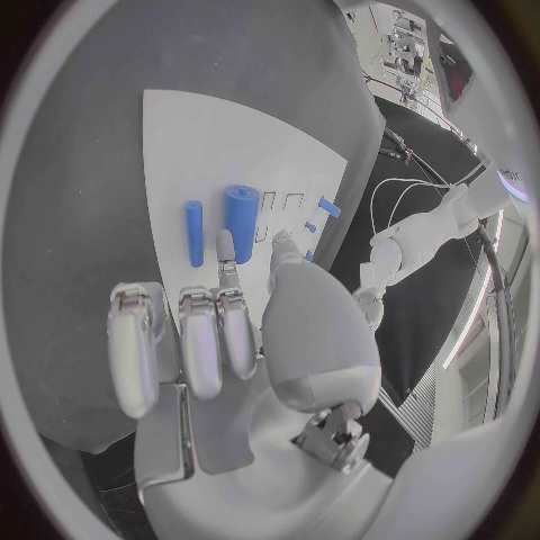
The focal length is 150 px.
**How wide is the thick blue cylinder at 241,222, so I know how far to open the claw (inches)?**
1.1 in.

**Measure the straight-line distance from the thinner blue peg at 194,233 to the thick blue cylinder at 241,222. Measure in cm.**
4.2 cm.

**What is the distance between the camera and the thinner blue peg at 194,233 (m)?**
0.120 m.

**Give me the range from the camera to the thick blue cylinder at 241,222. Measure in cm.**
13.2 cm.

